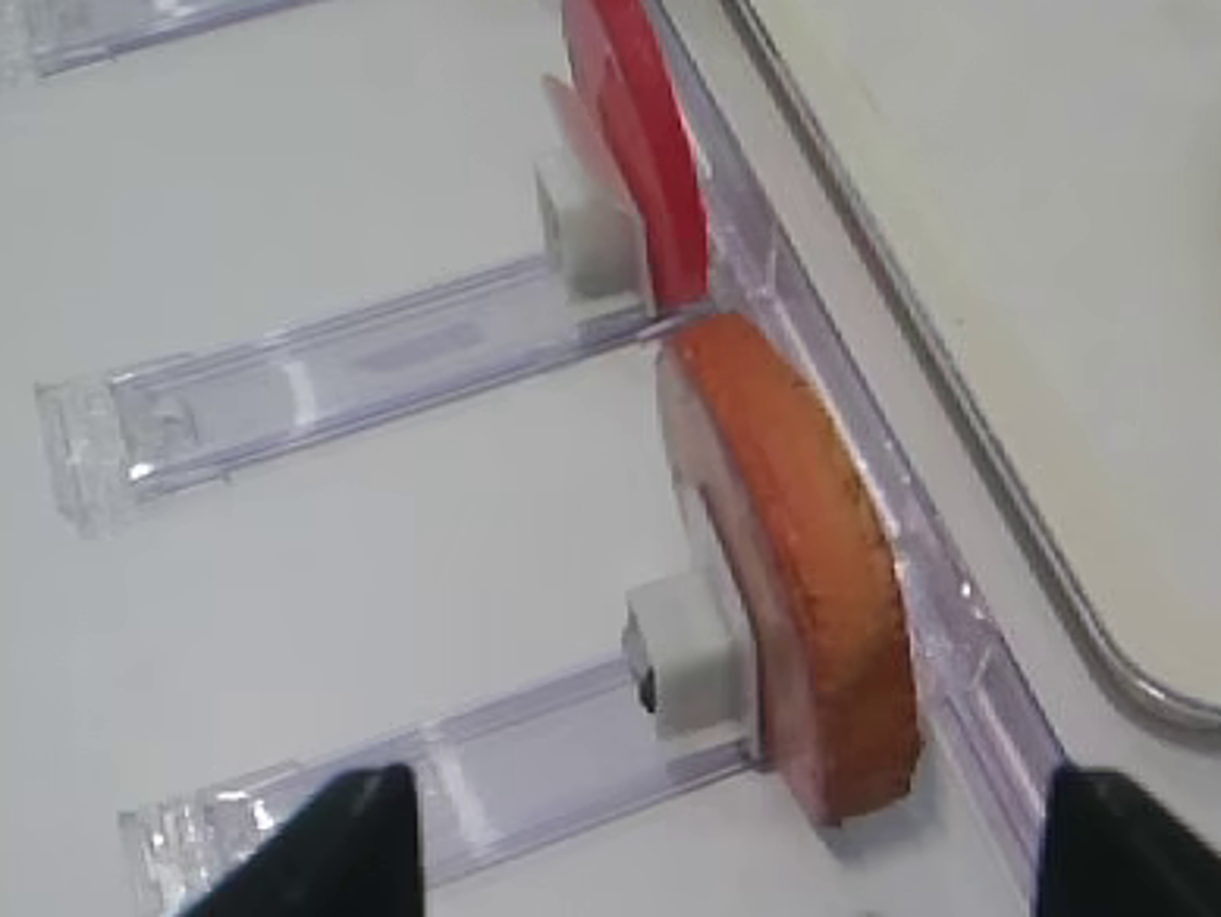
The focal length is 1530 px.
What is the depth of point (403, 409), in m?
0.37
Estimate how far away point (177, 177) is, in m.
0.41
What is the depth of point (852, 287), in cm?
38.8
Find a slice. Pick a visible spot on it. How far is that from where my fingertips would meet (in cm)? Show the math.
Where the fingertips would meet: pixel (732, 827), depth ≈ 12.1 cm
Slice: pixel (754, 444), depth ≈ 25.3 cm
Forward = object depth - fingertip depth = 25.3 - 12.1 = 13.2 cm
Right of the fingertips ≈ 0.5 cm
Down from the fingertips ≈ -3.3 cm
Distance = sqrt(forward^2 + right^2 + down^2) = sqrt(13.2^2 + 0.5^2 + (-3.3)^2) = 13.6 cm
